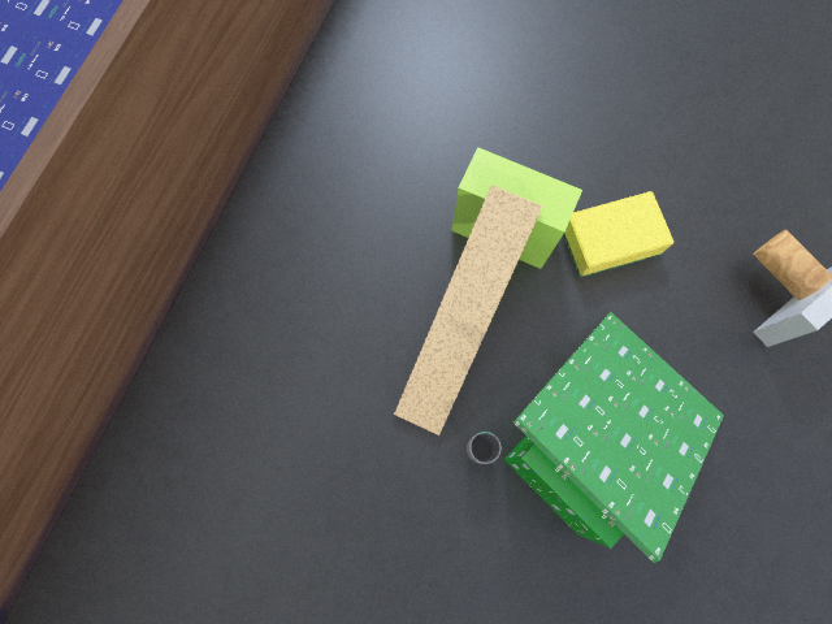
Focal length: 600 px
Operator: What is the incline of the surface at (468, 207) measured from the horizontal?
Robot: about 90°
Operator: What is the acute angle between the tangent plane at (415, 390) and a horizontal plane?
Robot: about 27°
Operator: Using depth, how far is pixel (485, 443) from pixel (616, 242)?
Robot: about 26 centimeters
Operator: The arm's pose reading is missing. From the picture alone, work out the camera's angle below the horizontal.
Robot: about 75°
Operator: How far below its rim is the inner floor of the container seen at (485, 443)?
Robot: about 5 centimeters
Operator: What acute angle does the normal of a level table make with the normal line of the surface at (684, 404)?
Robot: about 34°
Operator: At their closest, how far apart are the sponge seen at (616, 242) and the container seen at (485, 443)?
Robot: about 21 centimeters
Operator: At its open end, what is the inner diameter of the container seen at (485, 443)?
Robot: about 3 centimeters
